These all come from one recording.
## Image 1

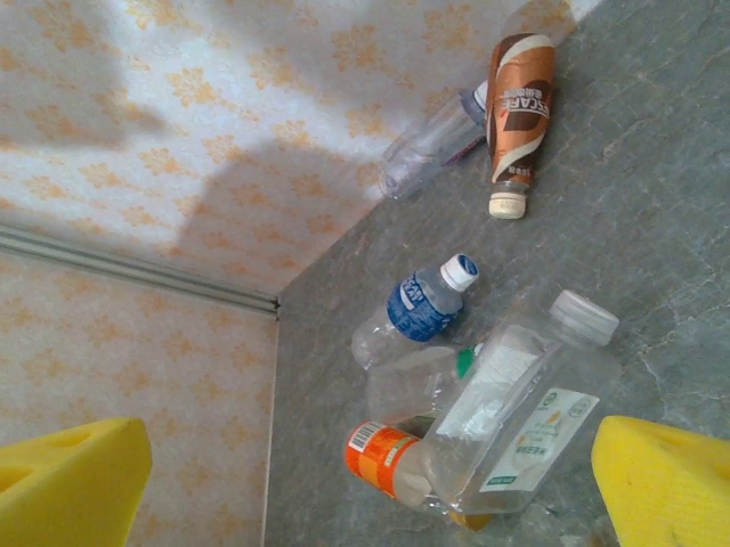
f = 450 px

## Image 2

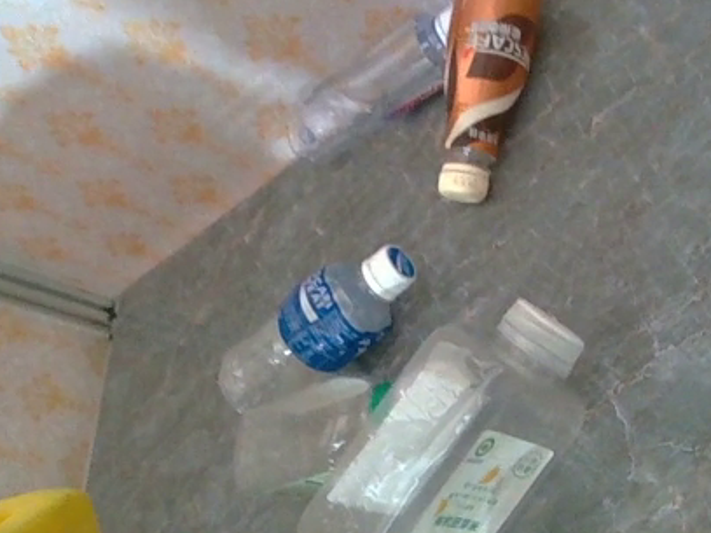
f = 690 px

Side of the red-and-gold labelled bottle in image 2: right.
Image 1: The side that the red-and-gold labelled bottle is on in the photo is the right.
